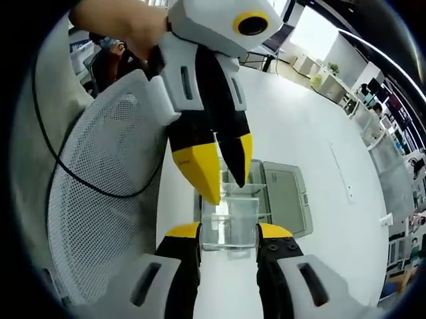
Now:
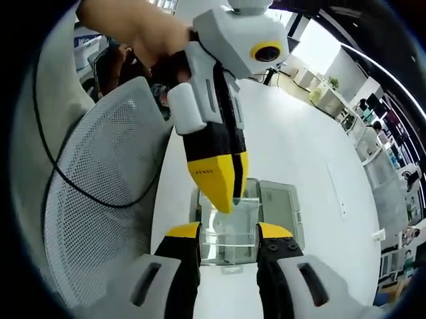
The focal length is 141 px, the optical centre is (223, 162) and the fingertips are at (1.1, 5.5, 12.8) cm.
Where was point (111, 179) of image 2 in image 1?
[113, 170]
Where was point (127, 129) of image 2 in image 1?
[128, 121]
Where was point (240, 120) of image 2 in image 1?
[241, 101]
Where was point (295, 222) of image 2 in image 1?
[302, 205]
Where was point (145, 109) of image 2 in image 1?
[144, 101]
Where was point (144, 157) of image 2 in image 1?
[145, 147]
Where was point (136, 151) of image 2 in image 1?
[137, 141]
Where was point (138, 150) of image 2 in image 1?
[139, 141]
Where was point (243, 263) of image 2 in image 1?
[250, 247]
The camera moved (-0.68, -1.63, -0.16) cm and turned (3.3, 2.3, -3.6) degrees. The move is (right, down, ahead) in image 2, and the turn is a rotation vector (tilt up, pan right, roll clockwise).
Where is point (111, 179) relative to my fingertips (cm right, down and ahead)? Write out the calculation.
Match in image 1: (113, 170)
Lens distortion: too large to triangulate
Depth ≈ 18.0 cm
Right of the camera ≈ -18.7 cm
Down from the camera ≈ 2.9 cm
Offset = (right, down, depth) - fingertips = (-18.7, 2.9, 18.0) - (1.1, 5.5, 12.8) = (-19.8, -2.6, 5.2) cm
Between the fingers? no
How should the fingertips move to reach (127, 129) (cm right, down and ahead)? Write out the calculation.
Match in image 1: (128, 121)
Lens distortion: too large to triangulate
Depth ≈ 21.5 cm
Right of the camera ≈ -17.9 cm
Down from the camera ≈ -6.1 cm
Offset = (right, down, depth) - fingertips = (-17.9, -6.1, 21.5) - (1.1, 5.5, 12.8) = (-19.0, -11.6, 8.7) cm
Between the fingers? no
